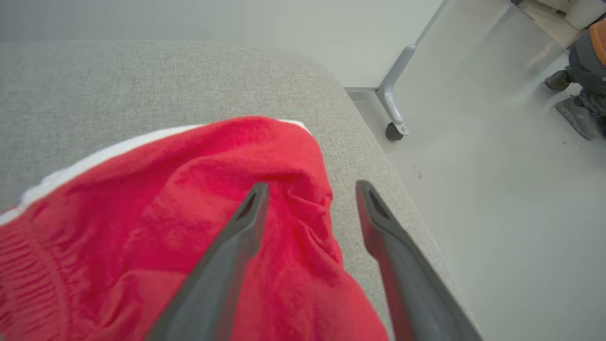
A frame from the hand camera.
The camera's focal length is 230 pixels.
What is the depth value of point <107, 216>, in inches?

Point <107, 216> sits about 3.9 in away.

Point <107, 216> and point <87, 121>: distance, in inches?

About 4.3 in, straight-line.

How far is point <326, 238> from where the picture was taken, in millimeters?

Somewhere near 130 mm.

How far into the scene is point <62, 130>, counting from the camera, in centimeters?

Roughly 15.3 cm.

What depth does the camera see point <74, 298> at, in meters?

That's 0.084 m.

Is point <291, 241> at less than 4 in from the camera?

No.

